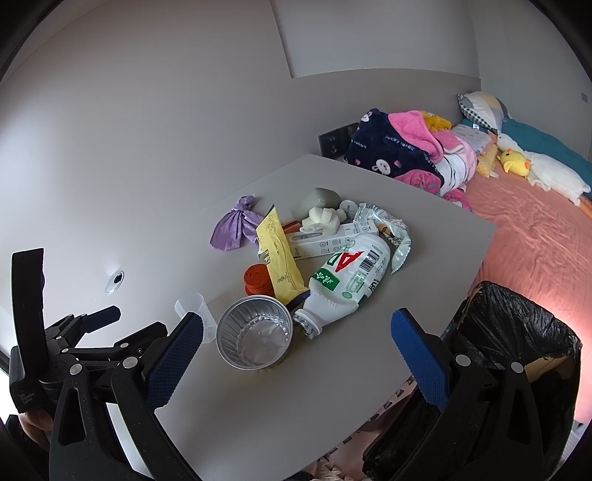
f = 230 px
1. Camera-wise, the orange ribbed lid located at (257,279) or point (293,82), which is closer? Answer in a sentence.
Between the orange ribbed lid located at (257,279) and point (293,82), the one more in the foreground is the orange ribbed lid located at (257,279).
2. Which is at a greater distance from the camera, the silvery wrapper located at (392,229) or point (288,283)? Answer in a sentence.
In this photo, of the silvery wrapper located at (392,229) and point (288,283), the more distant one is the silvery wrapper located at (392,229).
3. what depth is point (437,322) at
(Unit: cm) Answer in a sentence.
Looking through the camera, point (437,322) is about 20.7 centimetres away.
